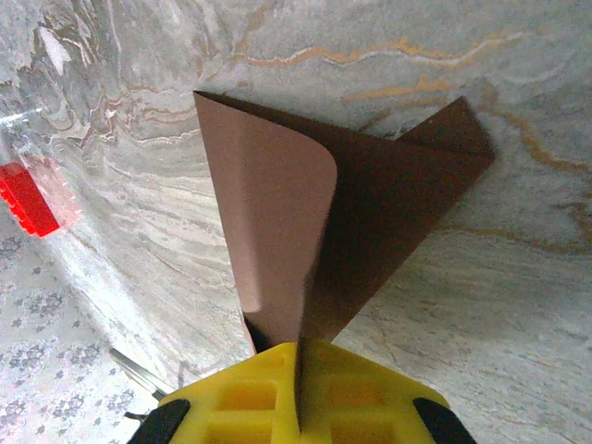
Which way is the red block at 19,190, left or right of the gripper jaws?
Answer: left
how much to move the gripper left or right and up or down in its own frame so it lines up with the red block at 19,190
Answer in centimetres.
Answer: left: 24.2 centimetres, down: 3.6 centimetres
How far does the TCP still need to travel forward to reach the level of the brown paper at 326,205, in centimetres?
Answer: about 1.6 centimetres
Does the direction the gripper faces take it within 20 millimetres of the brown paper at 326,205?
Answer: no
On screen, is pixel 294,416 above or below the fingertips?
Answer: below
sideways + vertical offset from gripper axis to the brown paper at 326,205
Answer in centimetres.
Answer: right: 0.6 centimetres, up: 3.6 centimetres
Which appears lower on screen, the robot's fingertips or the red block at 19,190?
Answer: the robot's fingertips
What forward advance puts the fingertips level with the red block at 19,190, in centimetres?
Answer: about 22.6 centimetres
